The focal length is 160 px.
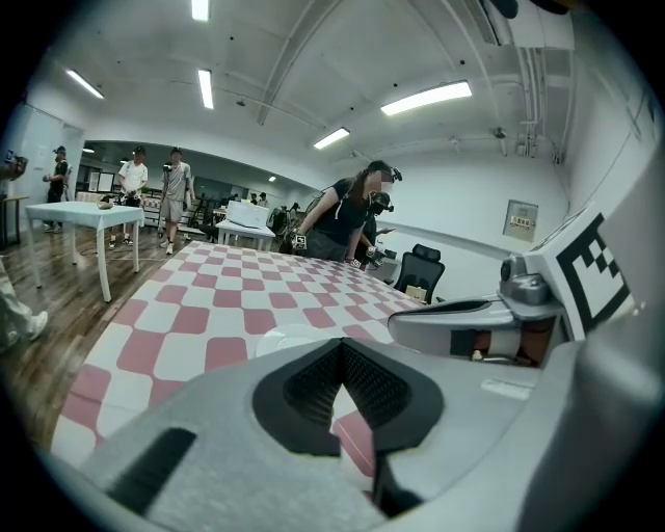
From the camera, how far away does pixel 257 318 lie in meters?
0.300

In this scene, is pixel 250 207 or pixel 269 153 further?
pixel 269 153

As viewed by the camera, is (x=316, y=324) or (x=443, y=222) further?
(x=443, y=222)

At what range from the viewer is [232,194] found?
4.227 m

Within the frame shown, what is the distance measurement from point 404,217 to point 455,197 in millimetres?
979

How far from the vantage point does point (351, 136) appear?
300.8 centimetres

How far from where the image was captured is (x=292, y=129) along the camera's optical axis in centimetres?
327.4

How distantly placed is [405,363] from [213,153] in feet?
16.209

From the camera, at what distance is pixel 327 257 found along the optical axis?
1079 mm

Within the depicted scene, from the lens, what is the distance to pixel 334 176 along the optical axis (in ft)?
15.286

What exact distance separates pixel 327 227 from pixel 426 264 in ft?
4.395

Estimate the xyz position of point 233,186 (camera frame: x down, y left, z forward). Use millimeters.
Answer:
(-2461, 3198, 4126)

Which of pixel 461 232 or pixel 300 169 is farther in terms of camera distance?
pixel 300 169

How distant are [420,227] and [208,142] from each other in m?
5.138

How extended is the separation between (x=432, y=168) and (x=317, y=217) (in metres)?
2.776

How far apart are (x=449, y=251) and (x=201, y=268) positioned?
2.863m

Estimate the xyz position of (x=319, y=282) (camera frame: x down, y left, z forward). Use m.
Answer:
(0.069, 0.063, 0.621)

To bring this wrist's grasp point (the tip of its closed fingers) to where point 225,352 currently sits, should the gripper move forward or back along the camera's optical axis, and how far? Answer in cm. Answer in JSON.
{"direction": "forward", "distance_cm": 8.4}

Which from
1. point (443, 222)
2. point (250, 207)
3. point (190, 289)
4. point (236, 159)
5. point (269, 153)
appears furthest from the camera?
point (269, 153)

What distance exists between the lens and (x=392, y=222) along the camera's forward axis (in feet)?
9.912

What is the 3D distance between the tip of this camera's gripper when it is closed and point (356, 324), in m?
0.304

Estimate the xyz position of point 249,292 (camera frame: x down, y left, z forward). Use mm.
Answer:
(74, 228, 387)

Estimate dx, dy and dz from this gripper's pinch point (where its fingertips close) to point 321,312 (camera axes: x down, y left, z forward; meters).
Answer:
(0.073, 0.044, 0.295)

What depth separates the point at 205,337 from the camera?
20.2cm

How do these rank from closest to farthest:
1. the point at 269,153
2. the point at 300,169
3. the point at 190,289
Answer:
the point at 190,289 < the point at 269,153 < the point at 300,169

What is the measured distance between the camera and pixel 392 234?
3047mm

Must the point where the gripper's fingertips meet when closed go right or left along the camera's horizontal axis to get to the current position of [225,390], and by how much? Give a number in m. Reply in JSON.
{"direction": "left", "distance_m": 0.050}
